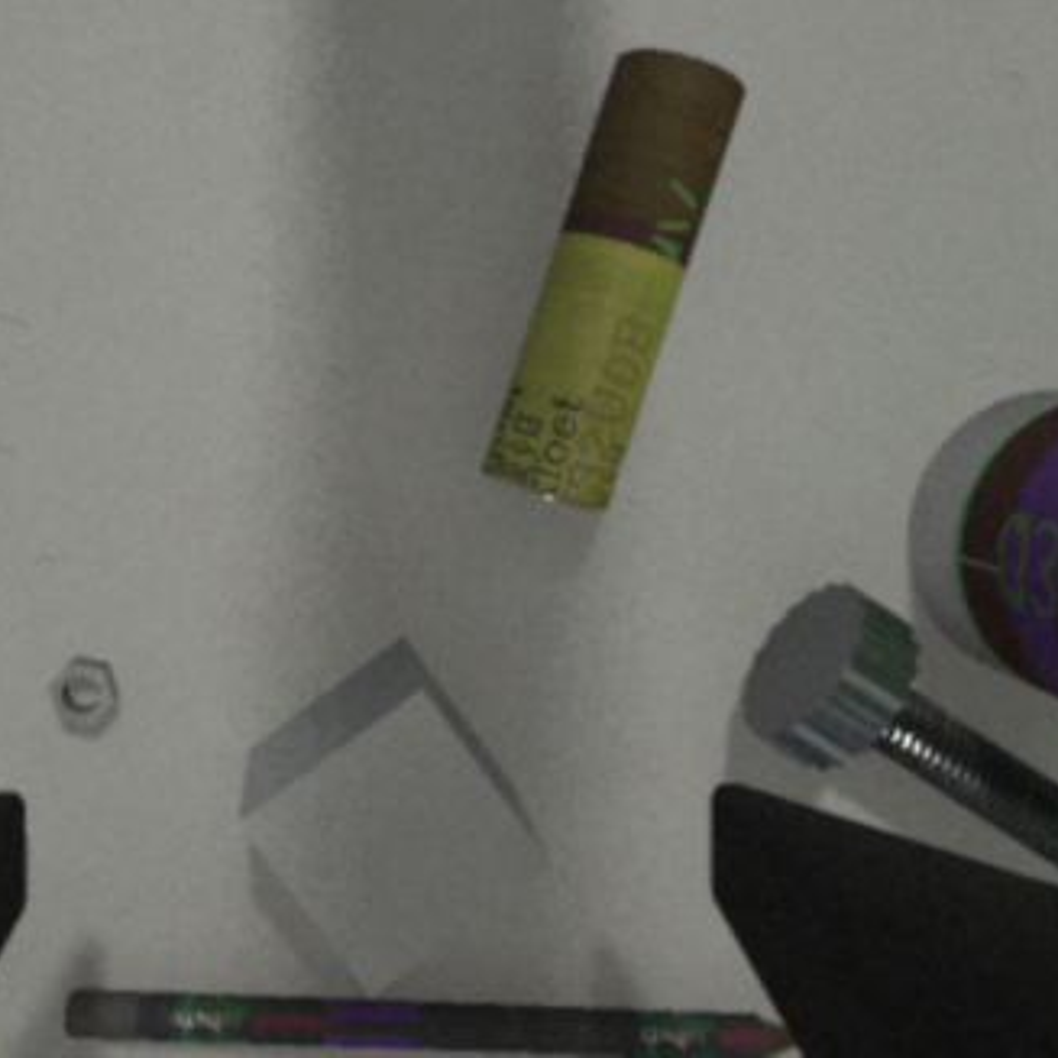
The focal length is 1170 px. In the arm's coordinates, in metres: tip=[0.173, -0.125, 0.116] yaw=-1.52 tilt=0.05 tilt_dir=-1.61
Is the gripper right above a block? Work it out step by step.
Block: pixel (386, 816)
Spot straight below the gripper: (359, 768)
Error right in the image ≈ 0.004 m
Error up in the image ≈ -0.007 m
Image right, in the arm's axes = (cos(yaw), sin(yaw)) = (cos(-1.52), sin(-1.52)) = (0.051, -0.999)
Image up, in the arm's axes = (-sin(yaw), cos(yaw)) = (0.999, 0.051)
Move = error right × image right + error up × image up = 0.004 × (0.051, -0.999) + (-0.007) × (0.999, 0.051) = (-0.007, -0.004) m
Goal = tip + move = (0.173, -0.125) + (-0.007, -0.004) = (0.166, -0.129) m
Distance to move = √((-0.007)² + (-0.004)²) = 0.008 m
Lined up (within 0.02 m)? 0.008 < 0.02, so yes
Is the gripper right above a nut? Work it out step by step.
Nut: pixel (69, 703)
Spot straight below the gripper: (359, 768)
Error right in the image ≈ -0.047 m
Error up in the image ≈ 0.001 m
Image right, in the arm's axes = (cos(yaw), sin(yaw)) = (cos(-1.52), sin(-1.52)) = (0.051, -0.999)
Image up, in the arm's axes = (-sin(yaw), cos(yaw)) = (0.999, 0.051)
Move = error right × image right + error up × image up = -0.047 × (0.051, -0.999) + 0.001 × (0.999, 0.051) = (-0.001, 0.047) m
Goal = tip + move = (0.173, -0.125) + (-0.001, 0.047) = (0.172, -0.078) m
Distance to move = √((-0.001)² + 0.047²) = 0.047 m
Lined up (within 0.02 m)? 0.047 ≥ 0.02, so no
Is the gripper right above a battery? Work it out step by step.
Battery: pixel (616, 276)
Spot straight below the gripper: (359, 768)
Error right in the image ≈ 0.040 m
Error up in the image ≈ 0.070 m
Image right, in the arm's axes = (cos(yaw), sin(yaw)) = (cos(-1.52), sin(-1.52)) = (0.051, -0.999)
Image up, in the arm's axes = (-sin(yaw), cos(yaw)) = (0.999, 0.051)
Move = error right × image right + error up × image up = 0.040 × (0.051, -0.999) + 0.070 × (0.999, 0.051) = (0.072, -0.036) m
Goal = tip + move = (0.173, -0.125) + (0.072, -0.036) = (0.245, -0.161) m
Distance to move = √(0.072² + (-0.036)²) = 0.080 m
Lined up (within 0.02 m)? 0.080 ≥ 0.02, so no
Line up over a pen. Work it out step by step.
Pen: pixel (418, 1024)
Spot straight below the gripper: (359, 768)
Error right in the image ≈ 0.010 m
Error up in the image ≈ -0.054 m
Image right, in the arm's axes = (cos(yaw), sin(yaw)) = (cos(-1.52), sin(-1.52)) = (0.051, -0.999)
Image up, in the arm's axes = (-sin(yaw), cos(yaw)) = (0.999, 0.051)
Move = error right × image right + error up × image up = 0.010 × (0.051, -0.999) + (-0.054) × (0.999, 0.051) = (-0.053, -0.013) m
Goal = tip + move = (0.173, -0.125) + (-0.053, -0.013) = (0.120, -0.138) m
Distance to move = √((-0.053)² + (-0.013)²) = 0.055 m
Lined up to begin with (within 0.02 m)? 0.055 ≥ 0.02, so no
